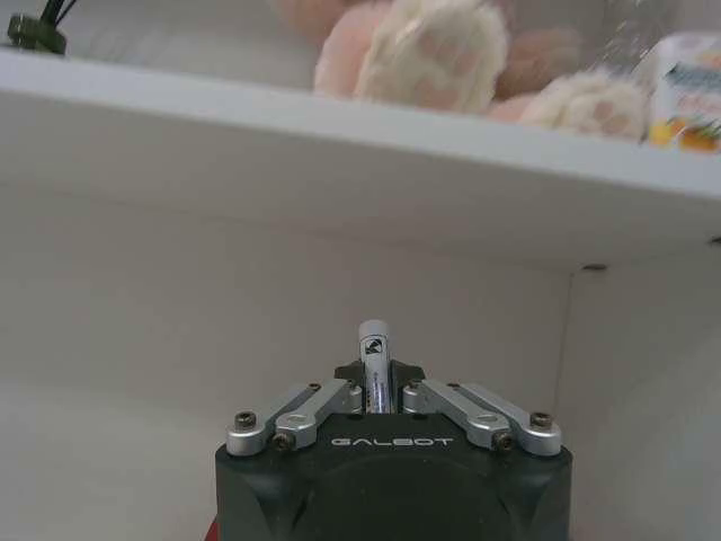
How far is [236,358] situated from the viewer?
0.375m

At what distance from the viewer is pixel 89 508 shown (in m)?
0.373

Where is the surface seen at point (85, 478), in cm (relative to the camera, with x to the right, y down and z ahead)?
(-23.1, 17.4, 37.4)

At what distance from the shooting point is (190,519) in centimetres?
37.0

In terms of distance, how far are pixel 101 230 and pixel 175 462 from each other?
21.0cm

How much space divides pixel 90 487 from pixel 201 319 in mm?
172

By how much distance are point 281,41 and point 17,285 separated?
322 millimetres

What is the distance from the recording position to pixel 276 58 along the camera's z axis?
0.409 metres

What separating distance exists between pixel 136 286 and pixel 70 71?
0.783 ft

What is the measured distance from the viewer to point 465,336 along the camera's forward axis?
0.371m

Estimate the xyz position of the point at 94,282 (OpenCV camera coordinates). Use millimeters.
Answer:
(-227, 7, 381)

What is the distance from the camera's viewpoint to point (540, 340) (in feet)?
1.201

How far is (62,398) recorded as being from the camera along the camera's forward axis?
0.376 m

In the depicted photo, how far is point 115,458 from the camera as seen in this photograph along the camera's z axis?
37.3 centimetres
